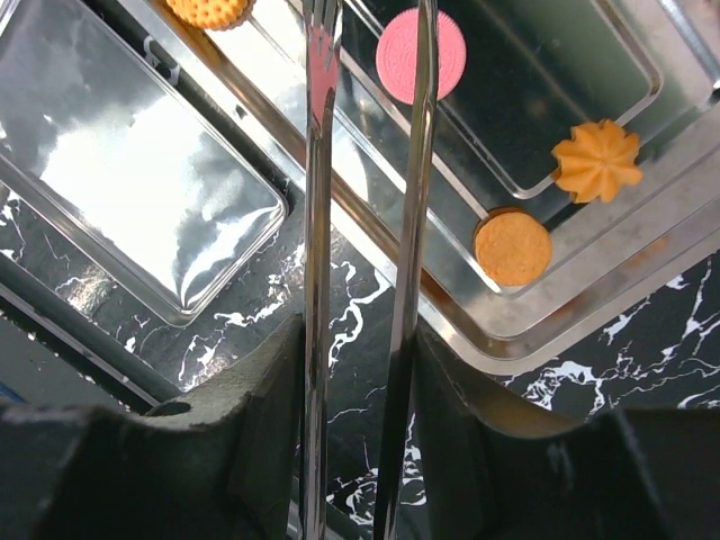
The round orange cookie at x=513, y=246 is the target. Which way does the pink cookie at x=396, y=56 have to move in the image to reach it, right or left? -> Right
is the flower-shaped orange cookie at x=596, y=162 left of your jaws? (Y/N) -> N
In this photo, which way must the pink cookie at x=396, y=56 travel vertically to reach the round orange cookie at x=513, y=246: up or down? -> Down
